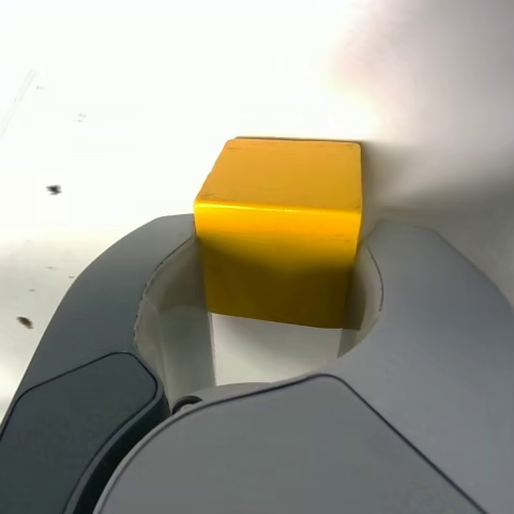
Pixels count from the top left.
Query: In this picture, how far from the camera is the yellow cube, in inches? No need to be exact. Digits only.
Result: 4
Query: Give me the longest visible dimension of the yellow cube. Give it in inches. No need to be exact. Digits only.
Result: 2
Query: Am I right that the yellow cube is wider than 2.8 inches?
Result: Nope.
